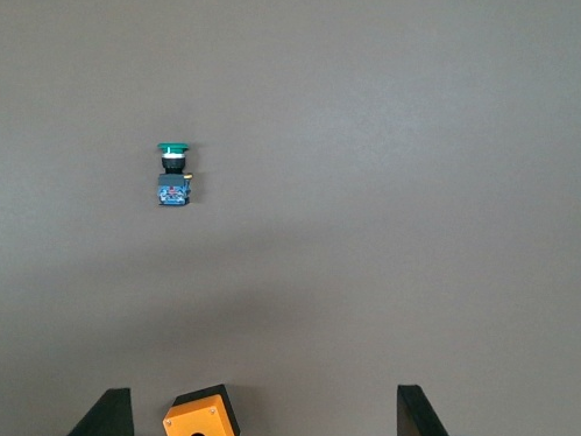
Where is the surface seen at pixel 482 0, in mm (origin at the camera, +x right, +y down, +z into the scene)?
(240, -272, 564)

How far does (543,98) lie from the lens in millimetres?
574

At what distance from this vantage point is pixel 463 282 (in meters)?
0.602

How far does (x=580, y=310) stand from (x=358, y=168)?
361 millimetres

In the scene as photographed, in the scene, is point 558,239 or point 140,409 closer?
point 558,239

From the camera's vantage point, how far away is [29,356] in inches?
24.78

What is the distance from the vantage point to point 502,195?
0.588m

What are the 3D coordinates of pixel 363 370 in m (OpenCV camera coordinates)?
(0.102, 0.211, 0.619)

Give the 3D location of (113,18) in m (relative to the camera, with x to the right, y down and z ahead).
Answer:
(-0.225, -0.254, 0.580)

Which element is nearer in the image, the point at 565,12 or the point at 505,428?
the point at 565,12

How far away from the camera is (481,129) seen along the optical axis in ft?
1.905

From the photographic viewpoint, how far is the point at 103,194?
23.77 inches

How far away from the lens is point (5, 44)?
587 mm

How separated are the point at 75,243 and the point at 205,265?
180 millimetres

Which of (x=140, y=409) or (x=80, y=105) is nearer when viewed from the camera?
(x=80, y=105)

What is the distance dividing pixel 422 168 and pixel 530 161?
141 millimetres

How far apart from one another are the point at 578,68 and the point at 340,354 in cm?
48.4

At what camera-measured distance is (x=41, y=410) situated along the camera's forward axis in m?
0.637

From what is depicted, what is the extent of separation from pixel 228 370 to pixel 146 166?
30.0cm

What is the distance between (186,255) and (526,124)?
478mm

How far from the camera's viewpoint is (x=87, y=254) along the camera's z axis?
0.613 m
